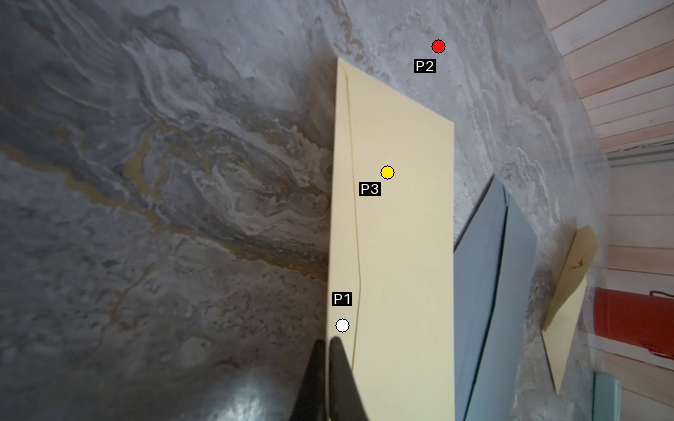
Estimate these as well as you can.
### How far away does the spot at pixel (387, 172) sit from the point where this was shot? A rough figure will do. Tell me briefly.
The spot at pixel (387, 172) sits about 137 millimetres away.

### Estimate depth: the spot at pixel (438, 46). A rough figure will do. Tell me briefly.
The spot at pixel (438, 46) sits about 172 millimetres away.

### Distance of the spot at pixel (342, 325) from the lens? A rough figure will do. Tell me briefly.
The spot at pixel (342, 325) sits about 117 millimetres away.

